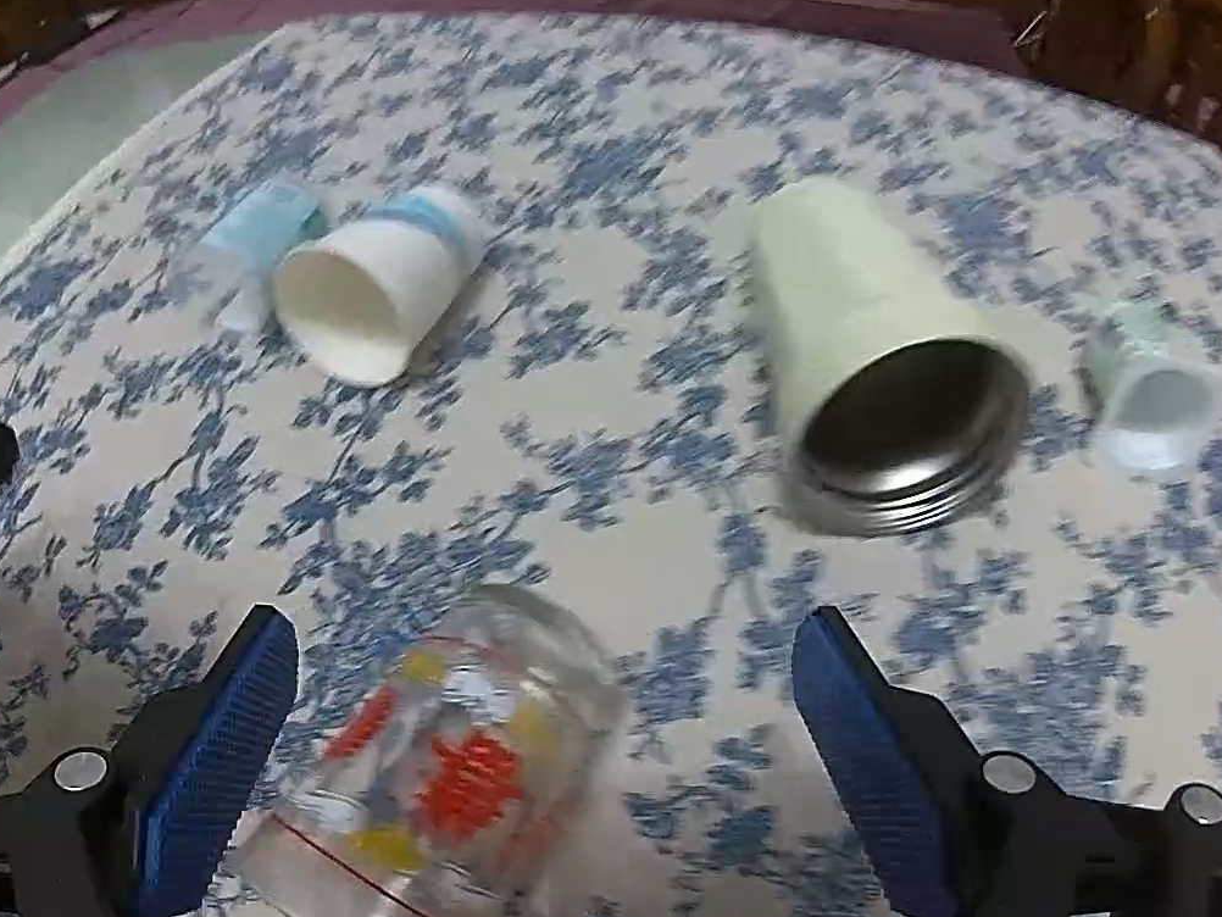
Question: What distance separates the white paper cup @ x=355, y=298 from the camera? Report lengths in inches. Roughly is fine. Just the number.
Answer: 12

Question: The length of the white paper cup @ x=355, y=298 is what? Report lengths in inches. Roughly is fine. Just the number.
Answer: 4

